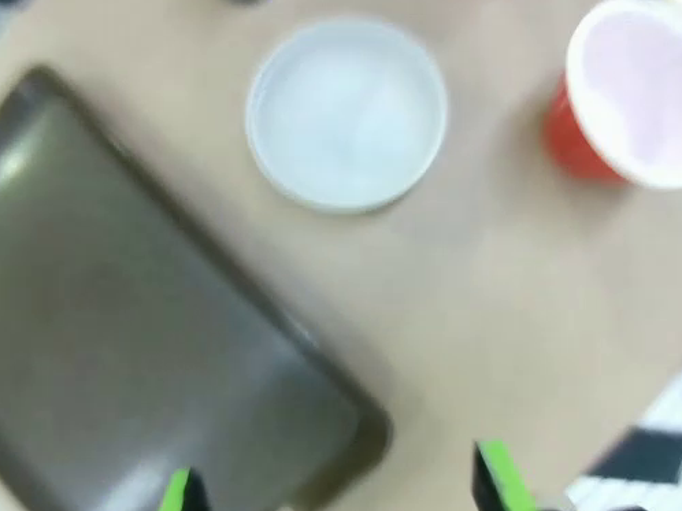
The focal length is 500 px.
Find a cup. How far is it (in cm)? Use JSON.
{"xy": [644, 93], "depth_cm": 20.5}
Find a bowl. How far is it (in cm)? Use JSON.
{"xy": [347, 114], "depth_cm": 29.2}
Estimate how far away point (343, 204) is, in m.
0.30
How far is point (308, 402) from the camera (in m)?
0.32
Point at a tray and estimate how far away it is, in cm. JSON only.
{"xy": [123, 333], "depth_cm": 31.7}
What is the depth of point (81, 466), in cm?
32.9
